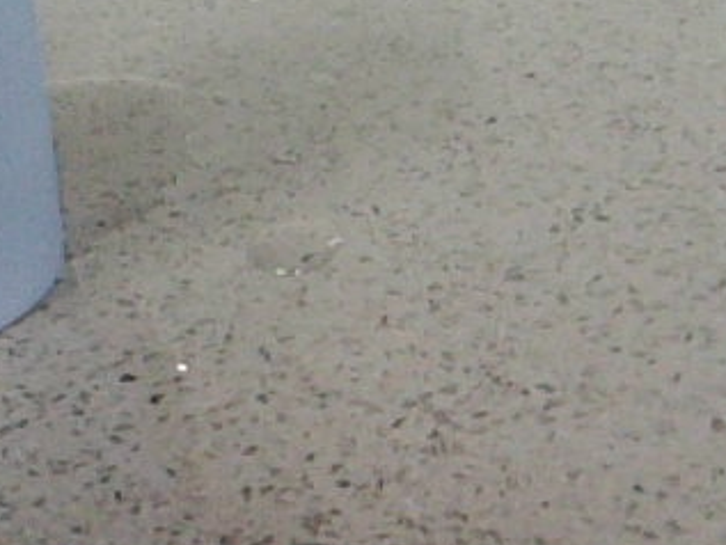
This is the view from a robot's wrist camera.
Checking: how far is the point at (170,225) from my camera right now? About 241 millimetres.
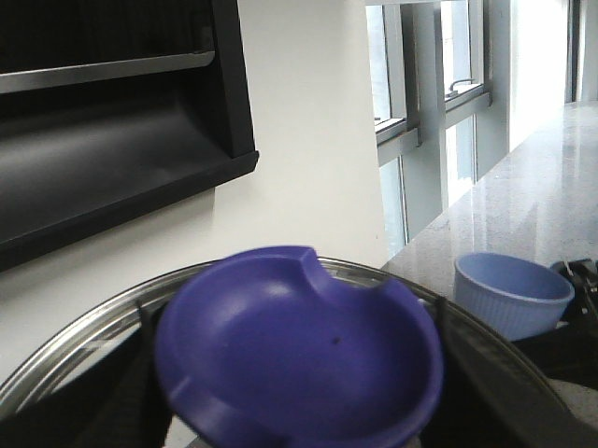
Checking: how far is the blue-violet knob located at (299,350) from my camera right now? About 106 millimetres.
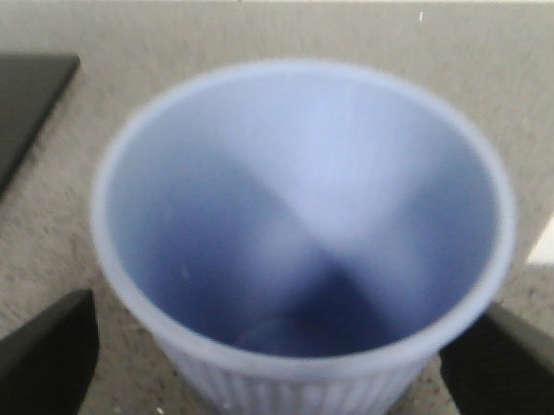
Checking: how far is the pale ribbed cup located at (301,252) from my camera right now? About 158 millimetres.
